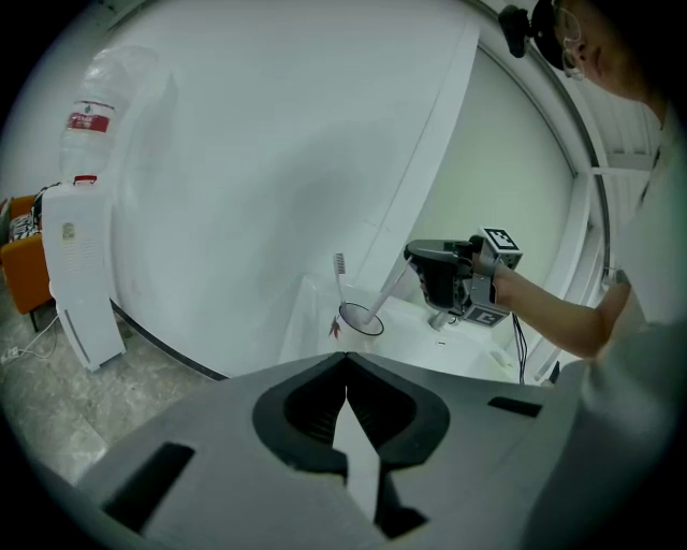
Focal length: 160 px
For my depth test, please say which of the spot at pixel (x=277, y=225) and the spot at pixel (x=412, y=232) is the farther object. -> The spot at pixel (x=412, y=232)
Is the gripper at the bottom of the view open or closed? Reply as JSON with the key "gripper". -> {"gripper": "closed"}
What's the distance between the spot at pixel (x=418, y=218) and the cup near (x=363, y=319) in m? Round it. -> Approx. 0.54 metres
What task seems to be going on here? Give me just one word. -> Tidying
Work out whether the cup near (x=363, y=319) or the spot at pixel (x=418, y=218) is the more distant one. -> The spot at pixel (x=418, y=218)
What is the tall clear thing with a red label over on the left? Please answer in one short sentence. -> It is a large plastic water bottle sitting on a water dispenser.
